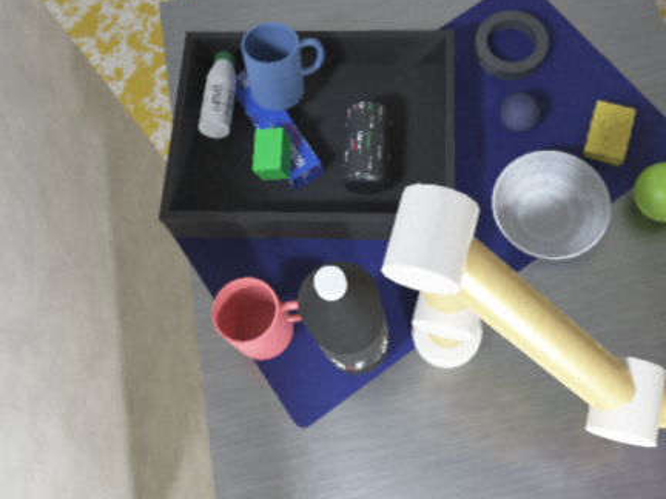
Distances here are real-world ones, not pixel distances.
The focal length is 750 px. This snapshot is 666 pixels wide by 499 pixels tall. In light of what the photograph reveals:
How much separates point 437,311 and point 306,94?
49.3cm

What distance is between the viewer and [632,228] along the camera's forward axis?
1.031 metres

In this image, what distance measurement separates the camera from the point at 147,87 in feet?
7.171

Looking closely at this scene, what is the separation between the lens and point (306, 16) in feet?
3.935

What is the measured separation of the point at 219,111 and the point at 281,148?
0.106m

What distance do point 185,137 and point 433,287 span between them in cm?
56.8

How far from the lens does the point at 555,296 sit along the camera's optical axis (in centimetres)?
101.6

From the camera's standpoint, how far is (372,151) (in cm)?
103.7

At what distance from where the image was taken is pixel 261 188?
1110 mm

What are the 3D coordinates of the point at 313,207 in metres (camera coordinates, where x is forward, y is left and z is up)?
(1.092, 0.028, 0.062)

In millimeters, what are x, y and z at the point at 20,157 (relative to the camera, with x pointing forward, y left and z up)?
(1025, 418, 124)

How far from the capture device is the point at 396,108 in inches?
44.30

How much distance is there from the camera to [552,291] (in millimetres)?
1018

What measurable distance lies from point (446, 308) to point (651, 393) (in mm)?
220

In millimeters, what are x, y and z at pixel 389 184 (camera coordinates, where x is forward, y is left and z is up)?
(1089, -82, 95)

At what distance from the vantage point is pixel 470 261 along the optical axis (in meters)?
0.647
